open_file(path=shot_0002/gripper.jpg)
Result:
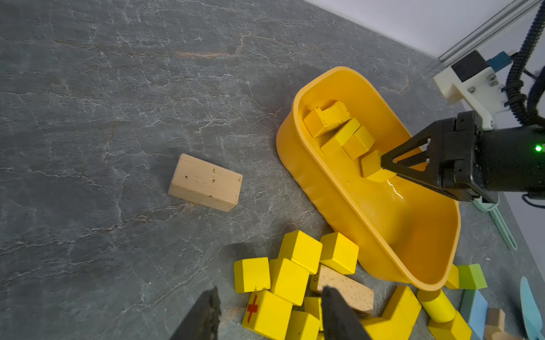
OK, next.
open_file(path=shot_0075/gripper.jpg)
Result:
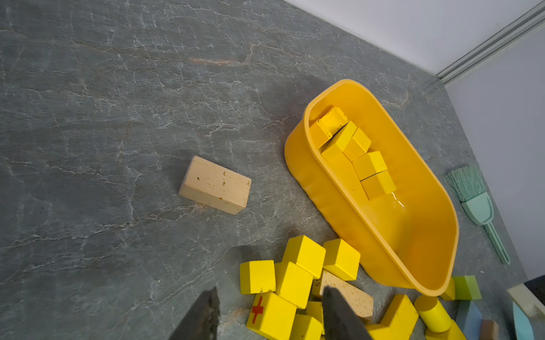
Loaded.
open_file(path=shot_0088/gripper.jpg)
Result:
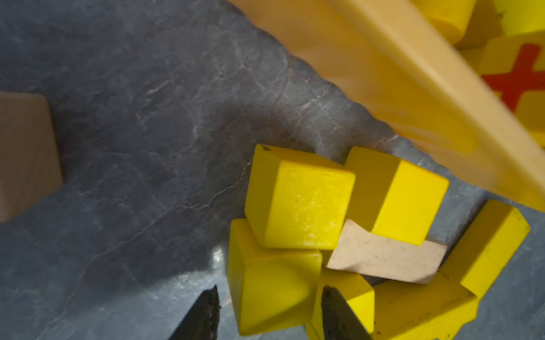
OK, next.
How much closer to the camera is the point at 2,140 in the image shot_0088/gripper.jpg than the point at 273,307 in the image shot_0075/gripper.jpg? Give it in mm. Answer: 149 mm
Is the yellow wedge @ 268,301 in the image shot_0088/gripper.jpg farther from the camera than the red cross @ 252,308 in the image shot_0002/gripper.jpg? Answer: no
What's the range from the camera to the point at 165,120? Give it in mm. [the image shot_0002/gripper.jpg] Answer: 243 mm
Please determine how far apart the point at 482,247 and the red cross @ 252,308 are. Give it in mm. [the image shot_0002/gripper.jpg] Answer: 451 mm
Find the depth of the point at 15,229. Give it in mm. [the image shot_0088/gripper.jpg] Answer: 81 mm
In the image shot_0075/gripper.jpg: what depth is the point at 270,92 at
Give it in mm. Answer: 336 mm
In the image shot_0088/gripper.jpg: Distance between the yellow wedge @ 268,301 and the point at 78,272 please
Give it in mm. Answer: 75 mm
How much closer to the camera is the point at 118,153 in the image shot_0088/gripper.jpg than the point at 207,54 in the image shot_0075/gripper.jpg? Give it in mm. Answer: 218 mm
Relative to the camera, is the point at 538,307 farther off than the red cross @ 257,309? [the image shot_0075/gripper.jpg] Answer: yes
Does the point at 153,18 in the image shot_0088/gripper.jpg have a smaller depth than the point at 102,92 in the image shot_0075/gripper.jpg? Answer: yes
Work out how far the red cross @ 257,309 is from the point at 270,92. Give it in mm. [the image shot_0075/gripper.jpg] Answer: 251 mm
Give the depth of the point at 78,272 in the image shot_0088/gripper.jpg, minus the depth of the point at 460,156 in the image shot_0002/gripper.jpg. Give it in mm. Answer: -124 mm
